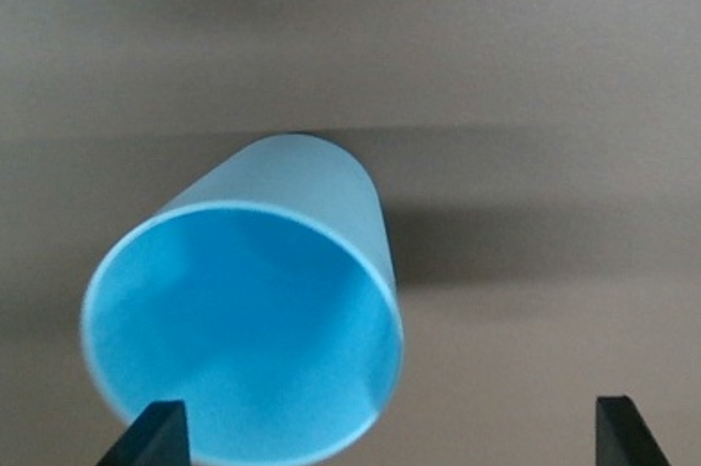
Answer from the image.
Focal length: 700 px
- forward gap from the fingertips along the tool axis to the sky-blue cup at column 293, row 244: 0.080 meters.
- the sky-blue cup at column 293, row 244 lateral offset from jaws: Left: 0.039 meters.
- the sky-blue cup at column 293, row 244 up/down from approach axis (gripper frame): Up: 0.020 meters.
